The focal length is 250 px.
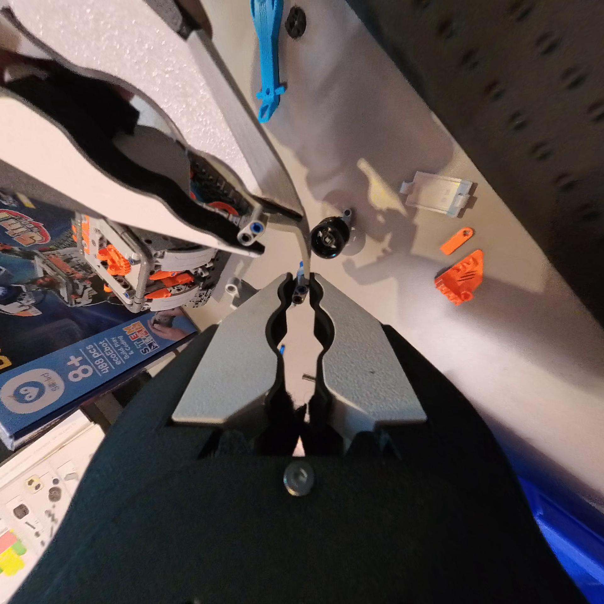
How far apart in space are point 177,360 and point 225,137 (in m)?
0.073

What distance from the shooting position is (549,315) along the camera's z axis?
18.5 centimetres

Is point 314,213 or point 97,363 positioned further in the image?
point 97,363

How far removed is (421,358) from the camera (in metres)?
0.081

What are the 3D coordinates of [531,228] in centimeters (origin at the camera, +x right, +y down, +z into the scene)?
(15.0, -4.8, 16.6)

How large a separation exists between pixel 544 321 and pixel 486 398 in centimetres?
8.5

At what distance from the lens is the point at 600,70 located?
0.123 m

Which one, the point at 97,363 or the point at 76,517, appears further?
the point at 97,363

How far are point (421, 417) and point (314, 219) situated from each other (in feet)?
0.699

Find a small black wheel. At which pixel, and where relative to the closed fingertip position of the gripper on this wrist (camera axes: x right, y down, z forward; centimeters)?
(328, 238), offset (2.2, -3.8, 6.3)

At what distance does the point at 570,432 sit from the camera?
0.207 metres

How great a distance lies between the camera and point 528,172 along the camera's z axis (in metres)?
0.149

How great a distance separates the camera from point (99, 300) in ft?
1.130

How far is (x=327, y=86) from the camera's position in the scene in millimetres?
198

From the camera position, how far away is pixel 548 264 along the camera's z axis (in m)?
0.175

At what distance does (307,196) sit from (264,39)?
4.66 inches

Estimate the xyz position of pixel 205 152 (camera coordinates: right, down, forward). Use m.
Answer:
(-0.032, -0.050, 0.085)

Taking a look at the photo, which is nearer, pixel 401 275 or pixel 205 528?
pixel 205 528
